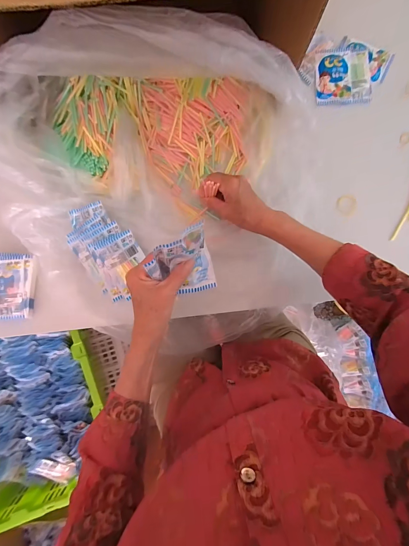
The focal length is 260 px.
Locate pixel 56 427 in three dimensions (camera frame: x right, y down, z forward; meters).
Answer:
(-0.336, 0.351, 0.596)

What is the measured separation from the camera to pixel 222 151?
47.8 centimetres

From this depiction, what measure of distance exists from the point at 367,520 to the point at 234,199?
36.1cm

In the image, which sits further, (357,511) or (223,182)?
(223,182)

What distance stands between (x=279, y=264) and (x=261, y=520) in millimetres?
325

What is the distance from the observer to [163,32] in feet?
1.022

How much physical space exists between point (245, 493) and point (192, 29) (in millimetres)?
494

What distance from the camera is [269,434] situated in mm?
281

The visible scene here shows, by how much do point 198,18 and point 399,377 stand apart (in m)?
0.464

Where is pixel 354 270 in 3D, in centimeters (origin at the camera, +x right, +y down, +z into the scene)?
(18.7, -0.3, 32.9)

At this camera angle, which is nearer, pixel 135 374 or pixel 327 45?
pixel 135 374

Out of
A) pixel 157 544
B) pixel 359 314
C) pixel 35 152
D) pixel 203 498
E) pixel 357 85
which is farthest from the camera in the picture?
pixel 357 85

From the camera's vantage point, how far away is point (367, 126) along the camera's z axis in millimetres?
522

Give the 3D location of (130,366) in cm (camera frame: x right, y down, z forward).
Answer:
(-9.2, 11.6, 32.8)

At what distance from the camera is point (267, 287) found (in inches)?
17.67

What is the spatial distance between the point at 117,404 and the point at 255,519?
0.628 feet

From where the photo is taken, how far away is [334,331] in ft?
3.217

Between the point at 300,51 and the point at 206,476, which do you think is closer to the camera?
the point at 206,476

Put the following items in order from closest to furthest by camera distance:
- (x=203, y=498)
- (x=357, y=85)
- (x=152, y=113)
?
(x=203, y=498) → (x=152, y=113) → (x=357, y=85)

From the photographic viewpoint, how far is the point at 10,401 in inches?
26.92

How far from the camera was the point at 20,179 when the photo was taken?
1.231 ft

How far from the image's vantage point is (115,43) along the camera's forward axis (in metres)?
0.321

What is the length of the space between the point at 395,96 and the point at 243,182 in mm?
389
